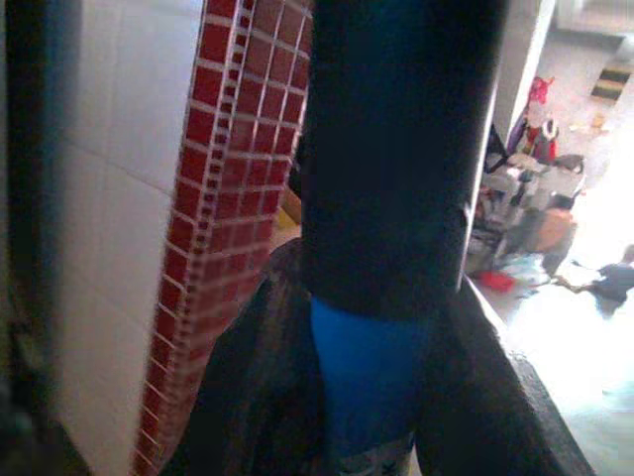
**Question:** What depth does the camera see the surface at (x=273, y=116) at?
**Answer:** about 0.581 m

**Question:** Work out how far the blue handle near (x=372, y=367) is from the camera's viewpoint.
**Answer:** about 0.061 m

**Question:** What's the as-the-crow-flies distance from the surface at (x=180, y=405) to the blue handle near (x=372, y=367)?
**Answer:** about 0.693 m

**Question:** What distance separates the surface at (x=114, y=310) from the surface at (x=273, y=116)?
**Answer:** about 0.438 m

